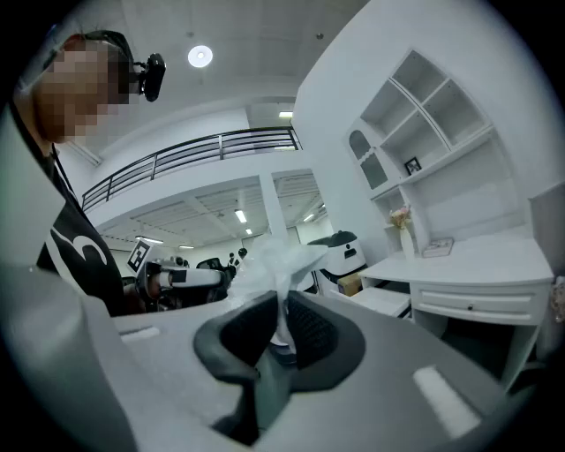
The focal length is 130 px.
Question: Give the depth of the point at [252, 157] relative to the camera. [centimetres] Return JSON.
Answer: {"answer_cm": 224.5}

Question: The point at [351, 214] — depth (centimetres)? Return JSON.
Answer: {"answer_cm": 170.5}

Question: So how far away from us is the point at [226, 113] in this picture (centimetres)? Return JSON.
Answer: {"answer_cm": 272.3}

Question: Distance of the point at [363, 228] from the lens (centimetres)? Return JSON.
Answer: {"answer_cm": 153.6}

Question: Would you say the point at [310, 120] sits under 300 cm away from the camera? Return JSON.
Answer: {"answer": true}

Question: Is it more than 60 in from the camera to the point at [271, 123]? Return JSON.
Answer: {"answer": true}

